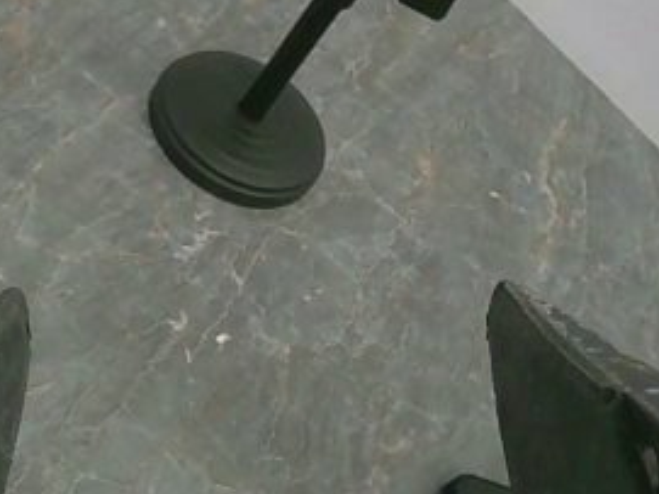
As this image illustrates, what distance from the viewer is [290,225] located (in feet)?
1.829

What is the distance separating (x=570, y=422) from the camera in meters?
0.113

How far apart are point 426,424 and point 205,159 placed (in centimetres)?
18.9

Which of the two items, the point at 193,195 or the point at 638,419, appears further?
the point at 193,195

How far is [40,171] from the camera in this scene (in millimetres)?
484

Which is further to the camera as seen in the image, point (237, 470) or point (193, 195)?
point (193, 195)

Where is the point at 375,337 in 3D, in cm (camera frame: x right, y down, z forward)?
(2.5, 5.0, 54.1)

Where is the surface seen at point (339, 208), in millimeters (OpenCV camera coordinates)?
(5, -24, 586)

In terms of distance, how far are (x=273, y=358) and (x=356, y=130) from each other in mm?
203

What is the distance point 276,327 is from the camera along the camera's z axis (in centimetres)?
50.9

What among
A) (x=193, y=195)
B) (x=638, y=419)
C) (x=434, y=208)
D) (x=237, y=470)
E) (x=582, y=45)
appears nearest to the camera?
(x=638, y=419)

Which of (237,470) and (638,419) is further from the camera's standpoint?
(237,470)

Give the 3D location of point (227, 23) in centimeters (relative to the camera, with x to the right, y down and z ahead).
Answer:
(-7.0, -15.1, 63.4)

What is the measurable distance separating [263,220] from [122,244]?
93 mm

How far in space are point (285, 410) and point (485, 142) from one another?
1.008ft

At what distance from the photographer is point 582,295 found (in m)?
0.661

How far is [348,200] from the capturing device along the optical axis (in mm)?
594

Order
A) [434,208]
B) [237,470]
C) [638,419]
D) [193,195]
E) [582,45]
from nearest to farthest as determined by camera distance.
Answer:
[638,419] → [237,470] → [193,195] → [434,208] → [582,45]

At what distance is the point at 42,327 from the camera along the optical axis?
1.432 feet

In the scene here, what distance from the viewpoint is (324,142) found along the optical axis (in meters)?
0.595

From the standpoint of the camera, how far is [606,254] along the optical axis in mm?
704

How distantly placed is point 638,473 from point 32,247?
0.404m

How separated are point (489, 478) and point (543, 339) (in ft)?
1.388
